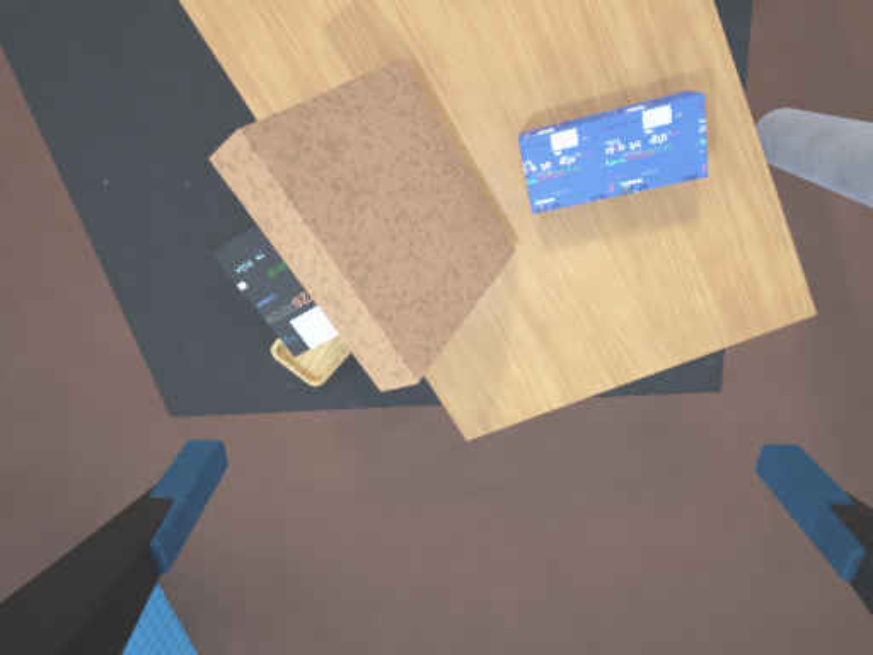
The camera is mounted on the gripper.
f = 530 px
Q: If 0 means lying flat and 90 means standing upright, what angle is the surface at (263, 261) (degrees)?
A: About 0 deg
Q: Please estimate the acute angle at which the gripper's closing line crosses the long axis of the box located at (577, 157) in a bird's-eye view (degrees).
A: About 15 deg
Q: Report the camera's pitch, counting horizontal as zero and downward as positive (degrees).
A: About 62 deg
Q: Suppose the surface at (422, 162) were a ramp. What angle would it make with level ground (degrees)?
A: About 69 deg
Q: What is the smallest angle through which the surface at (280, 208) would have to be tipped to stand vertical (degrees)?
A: About 69 deg
